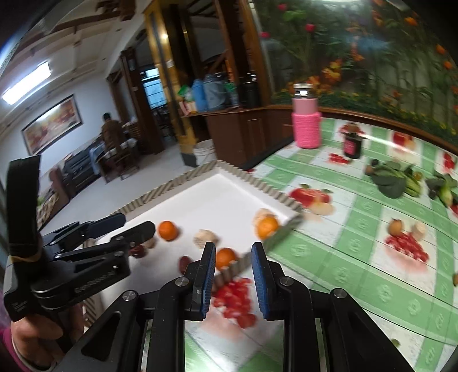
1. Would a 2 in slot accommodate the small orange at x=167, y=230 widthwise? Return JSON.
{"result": true}
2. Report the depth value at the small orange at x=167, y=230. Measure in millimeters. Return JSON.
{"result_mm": 253}
